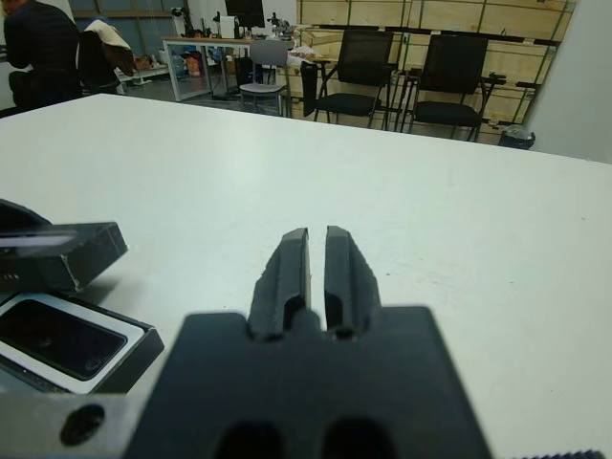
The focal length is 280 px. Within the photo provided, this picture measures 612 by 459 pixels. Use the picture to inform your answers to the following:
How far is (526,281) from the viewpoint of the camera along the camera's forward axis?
9.41 inches

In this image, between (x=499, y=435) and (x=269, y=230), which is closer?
(x=499, y=435)

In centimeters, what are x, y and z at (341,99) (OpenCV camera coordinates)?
(19.9, -110.7, 215.6)

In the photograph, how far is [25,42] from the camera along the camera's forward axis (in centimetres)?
130.2

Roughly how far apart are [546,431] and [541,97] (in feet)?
8.87

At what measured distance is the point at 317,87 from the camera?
231.4 centimetres

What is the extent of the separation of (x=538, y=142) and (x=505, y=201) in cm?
238.7

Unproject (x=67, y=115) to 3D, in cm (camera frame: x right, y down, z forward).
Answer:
(-53.2, -27.9, 59.5)

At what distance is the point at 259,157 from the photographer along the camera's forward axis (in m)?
0.43

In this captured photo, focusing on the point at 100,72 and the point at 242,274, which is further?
the point at 100,72

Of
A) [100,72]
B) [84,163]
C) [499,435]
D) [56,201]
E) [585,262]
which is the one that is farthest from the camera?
[100,72]

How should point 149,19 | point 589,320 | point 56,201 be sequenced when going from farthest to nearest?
point 149,19
point 56,201
point 589,320

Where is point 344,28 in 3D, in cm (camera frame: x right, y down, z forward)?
(24.1, -180.0, 233.7)

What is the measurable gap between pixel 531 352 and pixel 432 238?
126 mm

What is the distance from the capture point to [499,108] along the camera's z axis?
220.4 cm

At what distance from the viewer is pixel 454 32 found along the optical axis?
81.32 inches

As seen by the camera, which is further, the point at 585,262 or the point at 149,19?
the point at 149,19

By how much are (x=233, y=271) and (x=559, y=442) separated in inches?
9.27

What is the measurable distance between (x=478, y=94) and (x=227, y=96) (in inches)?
107.00

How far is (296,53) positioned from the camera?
7.547 ft

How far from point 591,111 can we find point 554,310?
2.48 metres

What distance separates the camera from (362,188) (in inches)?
14.27

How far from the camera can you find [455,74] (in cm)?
203.5
